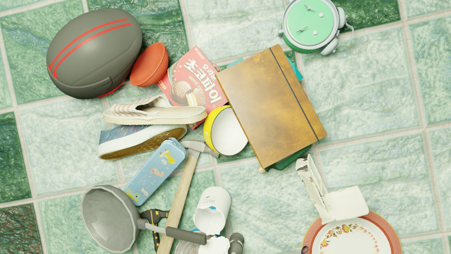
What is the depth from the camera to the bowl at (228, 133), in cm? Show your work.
Opposite edges: (212, 111), (234, 154)
True size parallel to the image plane ≈ 11.6 cm
Apparent size = √((234 - 212)² + (154 - 111)²) = 48 px
Focal length ≈ 320 px
Depth = focal length · true size / apparent size = 320 · 11.6 / 48 = 77.3 cm
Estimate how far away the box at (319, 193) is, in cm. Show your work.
Opposite edges: (308, 153), (340, 220)
True size parallel to the image plane ≈ 15.9 cm
Apparent size = √((340 - 308)² + (220 - 153)²) = 74 px
Depth = focal length · true size / apparent size = 320 · 15.9 / 74 = 68.8 cm
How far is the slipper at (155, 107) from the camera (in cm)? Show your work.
Opposite edges: (102, 112), (206, 112)
True size parallel to the image plane ≈ 23.8 cm
Apparent size = 206 - 102 = 104 px
Depth = focal length · true size / apparent size = 320 · 23.8 / 104 = 73.2 cm
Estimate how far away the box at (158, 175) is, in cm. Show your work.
Opposite edges: (179, 142), (130, 198)
True size parallel to the image plane ≈ 17.9 cm
Apparent size = √((179 - 130)² + (198 - 142)²) = 74 px
Depth = focal length · true size / apparent size = 320 · 17.9 / 74 = 77.4 cm
